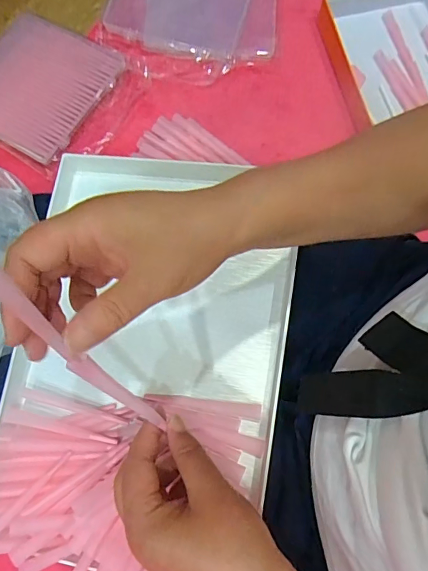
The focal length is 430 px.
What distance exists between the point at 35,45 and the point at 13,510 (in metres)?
0.643

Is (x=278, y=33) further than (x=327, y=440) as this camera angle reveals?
Yes

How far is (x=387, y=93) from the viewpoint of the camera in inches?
27.56

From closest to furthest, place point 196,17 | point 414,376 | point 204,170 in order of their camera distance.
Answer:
1. point 414,376
2. point 204,170
3. point 196,17

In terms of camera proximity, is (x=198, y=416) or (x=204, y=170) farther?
(x=204, y=170)

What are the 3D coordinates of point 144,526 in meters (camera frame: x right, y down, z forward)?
(-0.041, 0.142, 0.237)

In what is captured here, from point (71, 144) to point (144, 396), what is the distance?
39.8cm

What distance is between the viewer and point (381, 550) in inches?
10.75

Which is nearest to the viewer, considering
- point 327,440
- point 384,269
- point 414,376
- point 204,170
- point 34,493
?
point 414,376

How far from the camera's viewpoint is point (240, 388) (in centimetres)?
39.1

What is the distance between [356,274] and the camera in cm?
40.2

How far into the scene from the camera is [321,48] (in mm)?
707

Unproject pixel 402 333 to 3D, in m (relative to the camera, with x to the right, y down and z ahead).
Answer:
(0.125, 0.034, 0.290)

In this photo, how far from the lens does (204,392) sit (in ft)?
1.288

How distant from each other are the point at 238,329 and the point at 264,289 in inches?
1.86

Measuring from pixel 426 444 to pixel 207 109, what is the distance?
1.861ft

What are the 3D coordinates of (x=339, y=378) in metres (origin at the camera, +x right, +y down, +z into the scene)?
(0.087, 0.066, 0.296)

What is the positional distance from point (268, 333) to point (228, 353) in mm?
42

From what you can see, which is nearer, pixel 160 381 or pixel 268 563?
pixel 268 563

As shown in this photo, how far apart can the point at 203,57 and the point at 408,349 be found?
1.865 feet

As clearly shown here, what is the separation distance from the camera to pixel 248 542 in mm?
229

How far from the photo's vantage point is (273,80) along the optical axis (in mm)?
698

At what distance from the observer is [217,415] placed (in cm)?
38.1
